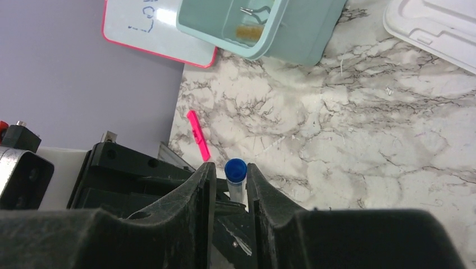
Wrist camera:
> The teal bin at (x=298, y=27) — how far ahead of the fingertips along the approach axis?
22.8 centimetres
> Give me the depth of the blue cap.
15.1 centimetres
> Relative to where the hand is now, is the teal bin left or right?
right
